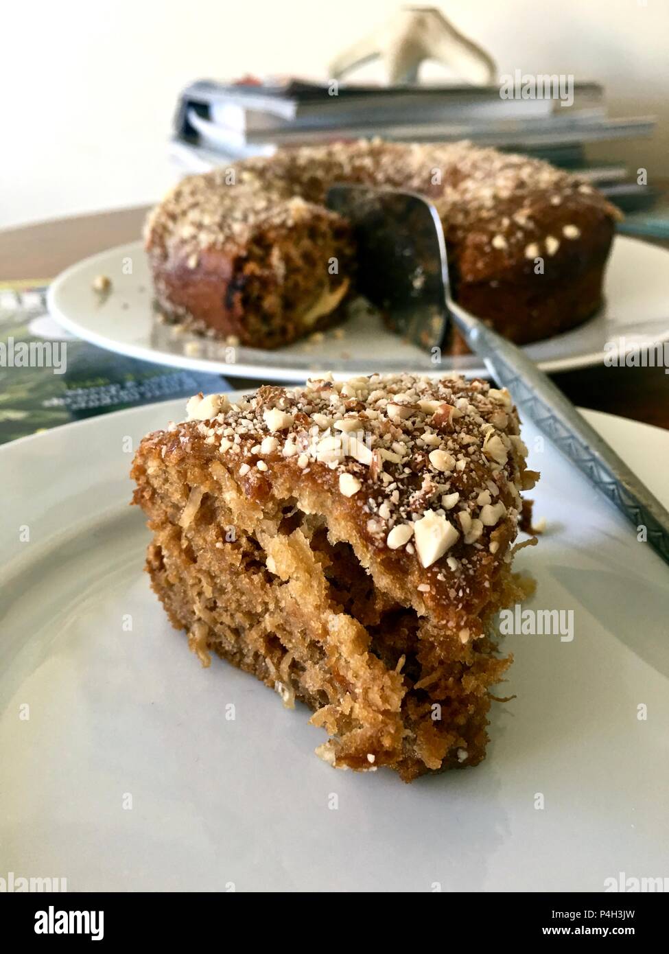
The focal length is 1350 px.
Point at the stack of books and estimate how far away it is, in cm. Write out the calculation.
Location: (404, 120)
Edge pixels: (178, 112), (648, 132)
Span in pixels = √((648 - 178)² + (132 - 112)²) = 470 px
True span ≈ 29.2 cm
Depth = focal length × true span / span in pixels = 1350 × 29.2 / 470 = 83.9 cm
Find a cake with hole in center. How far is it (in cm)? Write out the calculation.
Location: (309, 254)
Edge pixels: (149, 247), (611, 232)
Span in pixels = √((611 - 149)² + (247 - 232)²) = 462 px
True span ≈ 23.3 cm
Depth = focal length × true span / span in pixels = 1350 × 23.3 / 462 = 68.1 cm
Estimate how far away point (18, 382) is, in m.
0.61
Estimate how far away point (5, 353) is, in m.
0.65
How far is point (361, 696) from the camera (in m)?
0.43
